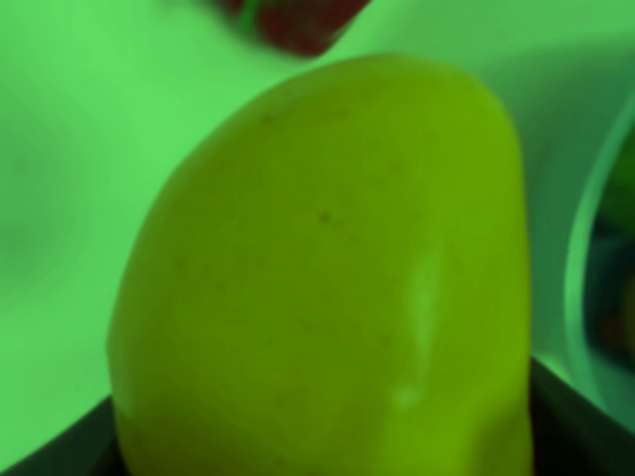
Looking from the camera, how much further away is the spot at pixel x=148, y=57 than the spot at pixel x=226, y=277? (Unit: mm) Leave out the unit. 151
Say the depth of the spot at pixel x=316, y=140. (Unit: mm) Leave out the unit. 65
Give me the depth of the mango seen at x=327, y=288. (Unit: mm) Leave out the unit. 61
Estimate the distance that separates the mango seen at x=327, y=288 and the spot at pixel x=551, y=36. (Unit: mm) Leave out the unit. 225
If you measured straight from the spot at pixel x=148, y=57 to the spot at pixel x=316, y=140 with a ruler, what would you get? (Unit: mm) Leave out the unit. 176
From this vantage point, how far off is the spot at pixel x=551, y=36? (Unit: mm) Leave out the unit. 234
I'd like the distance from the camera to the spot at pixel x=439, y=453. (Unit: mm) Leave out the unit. 62
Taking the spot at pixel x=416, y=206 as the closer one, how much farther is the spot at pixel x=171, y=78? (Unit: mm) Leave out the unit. 155
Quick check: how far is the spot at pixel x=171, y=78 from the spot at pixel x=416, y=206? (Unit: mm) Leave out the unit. 183
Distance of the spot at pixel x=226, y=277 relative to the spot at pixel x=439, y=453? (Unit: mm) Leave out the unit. 35
